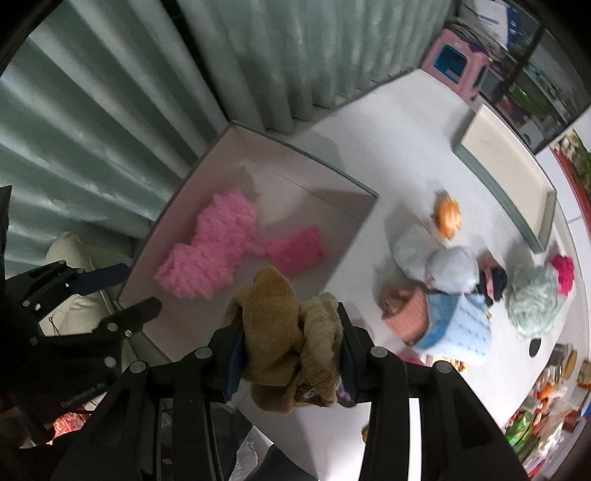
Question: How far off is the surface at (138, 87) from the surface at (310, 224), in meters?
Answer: 0.608 m

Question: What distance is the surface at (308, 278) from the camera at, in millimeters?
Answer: 306 mm

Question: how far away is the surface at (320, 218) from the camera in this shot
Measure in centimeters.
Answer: 31.7 cm

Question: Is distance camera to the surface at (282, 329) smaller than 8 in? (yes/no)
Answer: yes

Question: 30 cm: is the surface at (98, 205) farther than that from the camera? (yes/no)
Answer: yes

